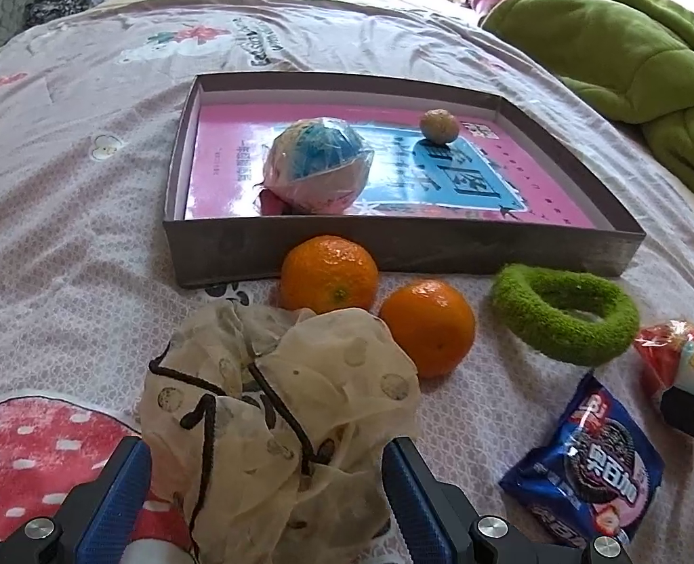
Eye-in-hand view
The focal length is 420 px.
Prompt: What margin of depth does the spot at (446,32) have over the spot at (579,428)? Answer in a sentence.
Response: The spot at (446,32) is 58.0 centimetres farther back.

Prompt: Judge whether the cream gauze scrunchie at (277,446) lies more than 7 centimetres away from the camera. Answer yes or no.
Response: yes

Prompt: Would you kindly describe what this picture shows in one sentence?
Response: A gripper is positioned over a patterned bedsheet on which lie a sheer cream scrunchie with dark trim, two orange citrus fruits, a fuzzy green ring, packaged items, and a shallow box lid holding a wrapped blue and white object and a small round brown object.

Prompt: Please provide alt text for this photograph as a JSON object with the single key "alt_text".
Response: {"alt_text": "Gripper jaws in front of a sheer cream scrunchie on a patterned bedsheet, with two oranges, a fuzzy green ring, a blue snack packet and a shallow box nearby."}

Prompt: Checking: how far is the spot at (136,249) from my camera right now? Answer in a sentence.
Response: I'd estimate 19.1 centimetres.

